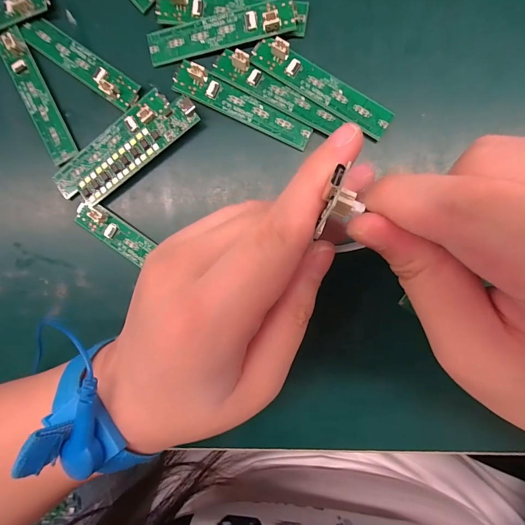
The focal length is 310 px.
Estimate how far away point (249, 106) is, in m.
0.17
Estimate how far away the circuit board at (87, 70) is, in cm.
18.1
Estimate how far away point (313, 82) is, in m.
0.17
